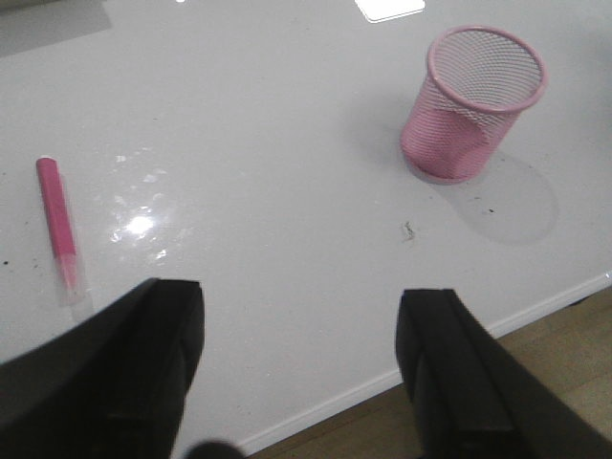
Relative to the camera, is the surface at [570, 18] nearer than the surface at [132, 372]? Yes or no?
Answer:
no
Does the camera see the surface at [177, 126] from a shorter distance than the surface at [509, 62]? Yes or no?
Answer:
no
Depth to the surface at [598, 287], please. Answer in metres.
Answer:
0.377 m
What's the depth to the surface at [259, 122]? Answer in metres.
Answer:
0.441 m
Has the surface at [378, 41] got more than 0.7 m of space between it and the camera? Yes or no?
Answer:
no
If you measured straight from the surface at [378, 41] to the surface at [509, 62] with a ruler, what would you get? Answer in metres.
Answer:
0.163 m
how far the surface at [570, 18] from the surface at [598, 287]
Answer in metres.
Answer:
0.324 m
